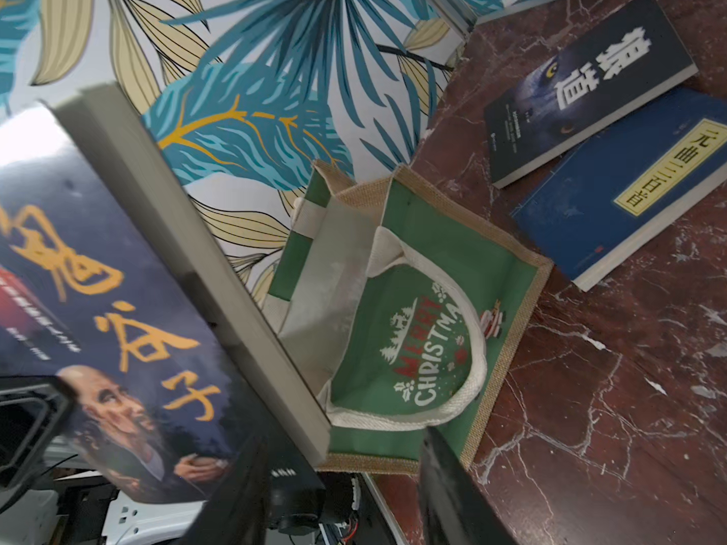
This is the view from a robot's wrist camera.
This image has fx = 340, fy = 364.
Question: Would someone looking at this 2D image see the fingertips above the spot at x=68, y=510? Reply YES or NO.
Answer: YES

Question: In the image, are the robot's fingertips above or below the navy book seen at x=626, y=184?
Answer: below

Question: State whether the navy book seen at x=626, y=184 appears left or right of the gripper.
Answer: right

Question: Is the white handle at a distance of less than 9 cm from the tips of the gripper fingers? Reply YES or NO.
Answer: NO

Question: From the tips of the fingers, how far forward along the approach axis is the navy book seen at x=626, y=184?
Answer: 27.5 cm

